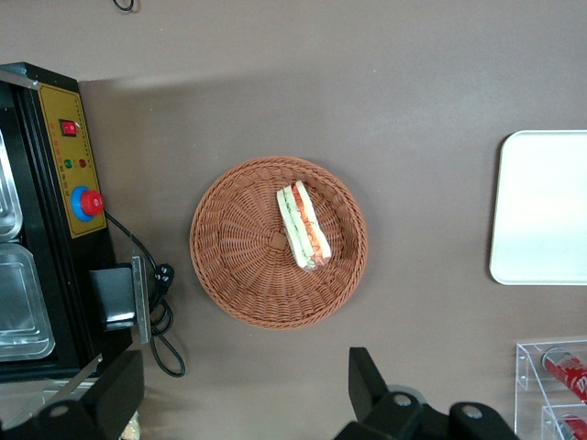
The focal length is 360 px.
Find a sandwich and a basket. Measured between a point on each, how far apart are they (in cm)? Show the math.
Sandwich: at (304, 225), depth ≈ 53.8 cm
Basket: at (238, 266), depth ≈ 62.3 cm
Difference in the image plane ≈ 13.5 cm
Depth difference = 62.3 - 53.8 = 8.5 cm
Straight-line distance = √(difference in the image plane² + depth difference²) = √(13.5² + 8.5²) = 16.0 cm
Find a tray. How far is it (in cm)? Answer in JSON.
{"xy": [540, 211], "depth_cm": 60.0}
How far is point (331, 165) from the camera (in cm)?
60.7
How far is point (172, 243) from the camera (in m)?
0.644
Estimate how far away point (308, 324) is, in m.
0.594
